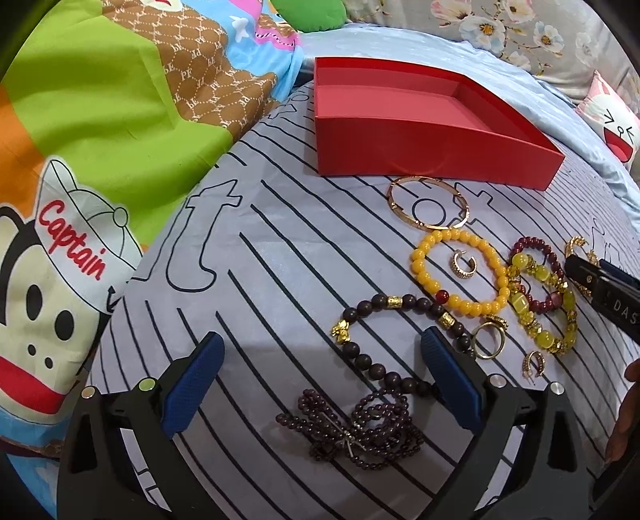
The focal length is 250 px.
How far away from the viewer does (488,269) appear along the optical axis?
13.0 cm

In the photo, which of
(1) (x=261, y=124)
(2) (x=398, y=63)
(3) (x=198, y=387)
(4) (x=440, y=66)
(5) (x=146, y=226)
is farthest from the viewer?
(4) (x=440, y=66)

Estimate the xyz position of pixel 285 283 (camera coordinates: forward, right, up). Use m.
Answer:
(0.130, -0.018, -0.013)

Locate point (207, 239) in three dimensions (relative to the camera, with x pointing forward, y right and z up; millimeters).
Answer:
(147, -73, 14)

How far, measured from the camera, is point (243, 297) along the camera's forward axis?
0.13 m

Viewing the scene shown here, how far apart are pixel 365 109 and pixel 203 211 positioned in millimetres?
214

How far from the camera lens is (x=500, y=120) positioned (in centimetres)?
21.9

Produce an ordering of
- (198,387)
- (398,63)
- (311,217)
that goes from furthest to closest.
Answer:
(398,63) → (311,217) → (198,387)

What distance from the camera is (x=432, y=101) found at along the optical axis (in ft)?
0.90

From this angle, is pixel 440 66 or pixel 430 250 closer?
pixel 430 250

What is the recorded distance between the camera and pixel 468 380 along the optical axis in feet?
0.22

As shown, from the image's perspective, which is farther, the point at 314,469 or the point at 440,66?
the point at 440,66

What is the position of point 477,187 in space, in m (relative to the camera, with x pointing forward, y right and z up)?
(0.169, 0.132, 0.061)

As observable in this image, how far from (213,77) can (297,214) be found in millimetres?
254

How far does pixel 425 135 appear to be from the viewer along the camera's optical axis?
0.482 feet

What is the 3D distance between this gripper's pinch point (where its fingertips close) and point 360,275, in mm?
35

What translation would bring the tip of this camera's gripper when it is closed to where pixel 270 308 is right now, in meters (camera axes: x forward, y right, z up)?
(-0.008, -0.025, 0.010)

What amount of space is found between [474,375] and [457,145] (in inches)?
6.28

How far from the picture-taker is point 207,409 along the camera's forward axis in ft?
0.31

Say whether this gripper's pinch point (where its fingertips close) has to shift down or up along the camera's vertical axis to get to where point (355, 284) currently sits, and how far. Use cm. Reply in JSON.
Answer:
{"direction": "up", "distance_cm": 2.2}

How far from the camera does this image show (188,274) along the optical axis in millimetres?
134

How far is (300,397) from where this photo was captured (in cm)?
9.7

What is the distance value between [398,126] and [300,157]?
3.30 inches

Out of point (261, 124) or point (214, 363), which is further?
point (261, 124)

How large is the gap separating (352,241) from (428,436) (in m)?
0.11

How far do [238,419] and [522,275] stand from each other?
18.9 cm

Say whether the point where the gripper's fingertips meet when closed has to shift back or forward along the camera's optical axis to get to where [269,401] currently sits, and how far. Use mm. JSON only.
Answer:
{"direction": "back", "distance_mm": 32}
